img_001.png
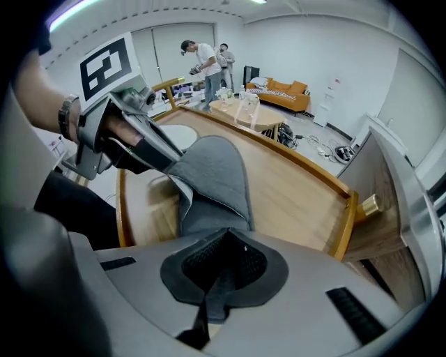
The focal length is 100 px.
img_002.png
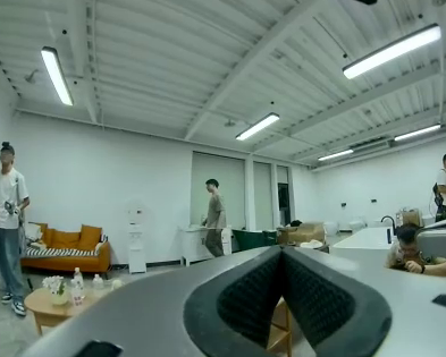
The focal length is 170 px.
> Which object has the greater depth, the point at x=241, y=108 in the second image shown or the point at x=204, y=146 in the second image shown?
the point at x=204, y=146 in the second image shown
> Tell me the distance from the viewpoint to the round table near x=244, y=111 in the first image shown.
0.87 metres
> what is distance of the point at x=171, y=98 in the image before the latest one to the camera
0.37 metres
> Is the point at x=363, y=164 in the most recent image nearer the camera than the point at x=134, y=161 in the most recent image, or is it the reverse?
the point at x=134, y=161 in the most recent image
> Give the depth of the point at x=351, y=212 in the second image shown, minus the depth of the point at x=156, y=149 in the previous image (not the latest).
4.35 metres
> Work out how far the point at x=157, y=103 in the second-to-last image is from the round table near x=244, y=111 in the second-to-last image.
2.96 metres
